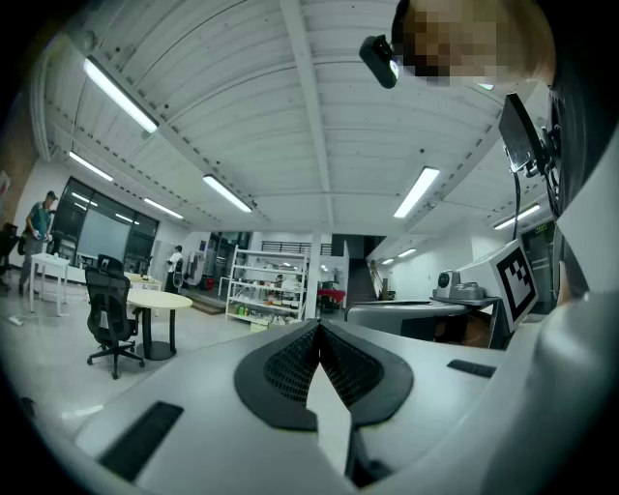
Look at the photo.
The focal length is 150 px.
Tell me the distance between the camera and the point at (x=223, y=181). Answer in m. Round it. Tell me briefly. -> Close to 2.5 meters.
Give me the range from the camera to the point at (x=385, y=207). Answer in m. Round it. Tell me briefly. -> Around 3.1 meters.
For this image, is the point at (x=357, y=228) less than 6 meters away from the camera? Answer yes or no. -> yes
how far away is the point at (x=249, y=192) from the camera in this shot
Answer in m. Round it. Answer in a sentence. -> I'd estimate 2.9 meters.
Distance from camera to the point at (x=226, y=334): does it exceed 1 meter? Answer yes or no. -> yes
Find the depth of the point at (x=191, y=314). Answer in m. Round it. Tell me briefly. -> Depth: 3.0 meters.
